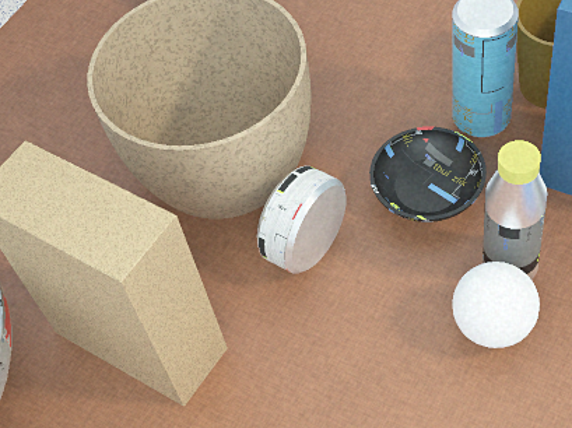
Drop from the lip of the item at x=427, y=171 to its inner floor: 1.9 centimetres
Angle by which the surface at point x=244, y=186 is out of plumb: 9 deg
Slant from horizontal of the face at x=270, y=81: 73 deg
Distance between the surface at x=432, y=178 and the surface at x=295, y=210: 15.6 centimetres
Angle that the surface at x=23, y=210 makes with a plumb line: 90 deg
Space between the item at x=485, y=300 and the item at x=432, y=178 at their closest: 6.3 centimetres
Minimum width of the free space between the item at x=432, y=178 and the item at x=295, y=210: 2.7 centimetres
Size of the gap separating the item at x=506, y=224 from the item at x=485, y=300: 0.4 centimetres
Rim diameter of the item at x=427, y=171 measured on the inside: 9.3 centimetres
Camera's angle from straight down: 36 deg
